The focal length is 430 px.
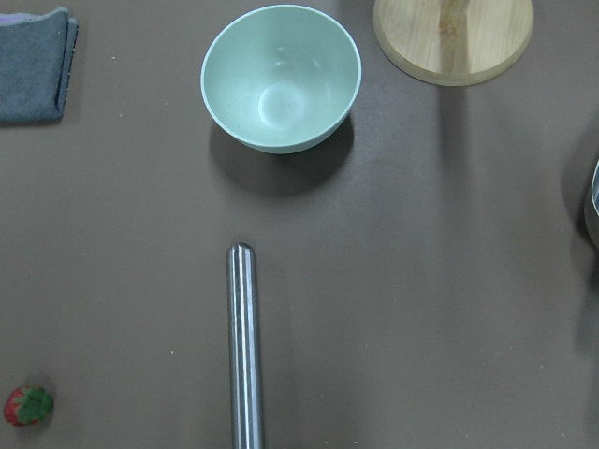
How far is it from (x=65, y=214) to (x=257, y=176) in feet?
0.60

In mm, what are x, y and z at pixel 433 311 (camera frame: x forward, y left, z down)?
(353, -109, 73)

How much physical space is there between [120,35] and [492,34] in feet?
1.22

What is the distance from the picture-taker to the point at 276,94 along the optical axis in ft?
1.34

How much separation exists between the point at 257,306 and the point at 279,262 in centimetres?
4.2

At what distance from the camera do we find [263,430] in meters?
0.33

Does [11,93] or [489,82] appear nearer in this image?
[489,82]

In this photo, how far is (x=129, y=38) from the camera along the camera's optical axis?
17.66 inches

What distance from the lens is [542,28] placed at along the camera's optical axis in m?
0.41

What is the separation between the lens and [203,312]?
370 mm

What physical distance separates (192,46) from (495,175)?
0.32 meters

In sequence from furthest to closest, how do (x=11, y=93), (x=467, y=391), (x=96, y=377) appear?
1. (x=11, y=93)
2. (x=96, y=377)
3. (x=467, y=391)

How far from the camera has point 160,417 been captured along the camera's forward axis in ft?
1.15

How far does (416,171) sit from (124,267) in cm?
27.4

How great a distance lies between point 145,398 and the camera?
1.168 feet

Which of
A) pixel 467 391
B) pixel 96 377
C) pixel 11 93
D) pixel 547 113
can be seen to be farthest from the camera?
pixel 11 93

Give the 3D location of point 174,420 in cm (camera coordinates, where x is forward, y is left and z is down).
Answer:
(35.0, 10.2, 16.0)

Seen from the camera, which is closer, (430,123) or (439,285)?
(439,285)

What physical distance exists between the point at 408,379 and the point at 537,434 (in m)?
0.10

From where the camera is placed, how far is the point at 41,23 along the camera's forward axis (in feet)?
1.47

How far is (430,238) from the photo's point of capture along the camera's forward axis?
0.37m

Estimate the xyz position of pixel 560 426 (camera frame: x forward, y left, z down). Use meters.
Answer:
(0.324, -0.195, 0.153)

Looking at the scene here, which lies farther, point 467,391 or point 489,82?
point 489,82
